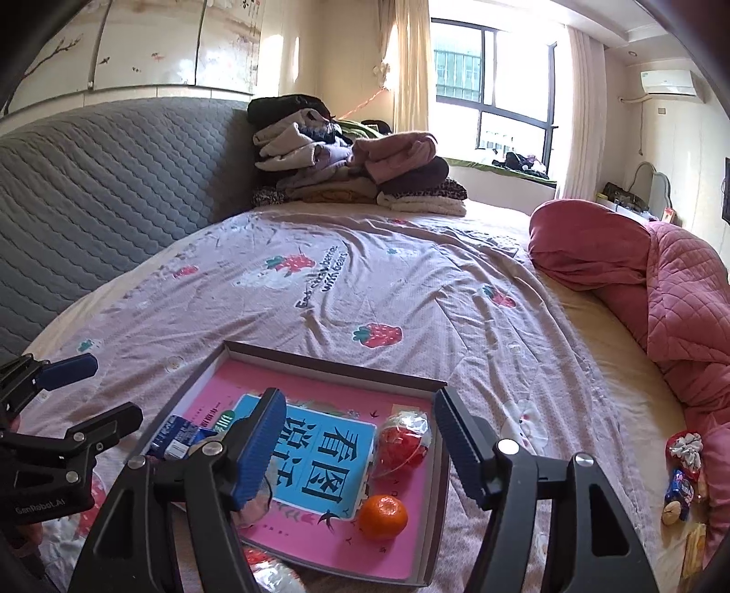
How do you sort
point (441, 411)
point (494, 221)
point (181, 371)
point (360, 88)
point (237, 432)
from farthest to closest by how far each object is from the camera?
point (360, 88) > point (494, 221) > point (181, 371) > point (441, 411) > point (237, 432)

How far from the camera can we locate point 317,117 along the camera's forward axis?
3.597ft

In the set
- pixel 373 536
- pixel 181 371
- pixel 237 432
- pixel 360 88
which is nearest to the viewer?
pixel 237 432

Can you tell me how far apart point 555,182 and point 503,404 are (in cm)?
290.6

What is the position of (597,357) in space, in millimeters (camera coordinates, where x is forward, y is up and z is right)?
(374, -69, 428)

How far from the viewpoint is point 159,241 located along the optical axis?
73.5 centimetres

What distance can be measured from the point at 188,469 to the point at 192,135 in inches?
47.70

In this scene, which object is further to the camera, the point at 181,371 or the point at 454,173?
the point at 454,173

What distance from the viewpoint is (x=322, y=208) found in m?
1.05

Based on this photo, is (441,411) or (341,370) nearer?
(441,411)

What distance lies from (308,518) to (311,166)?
125.2 cm

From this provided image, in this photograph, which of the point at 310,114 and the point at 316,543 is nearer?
the point at 316,543

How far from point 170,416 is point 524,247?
38.43 inches

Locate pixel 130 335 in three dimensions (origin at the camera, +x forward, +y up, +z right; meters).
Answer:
(0.377, -0.030, -0.419)

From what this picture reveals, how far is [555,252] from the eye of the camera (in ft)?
1.99

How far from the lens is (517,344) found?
1.303 feet

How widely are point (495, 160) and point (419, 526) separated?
10.176ft

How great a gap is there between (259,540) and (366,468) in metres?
0.13

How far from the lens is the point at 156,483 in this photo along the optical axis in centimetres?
5.7

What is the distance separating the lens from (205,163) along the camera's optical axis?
2.878 ft

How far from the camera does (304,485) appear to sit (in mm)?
226

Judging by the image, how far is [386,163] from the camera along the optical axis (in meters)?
1.02

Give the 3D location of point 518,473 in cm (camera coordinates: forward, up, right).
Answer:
(6.1, -4.3, 4.4)
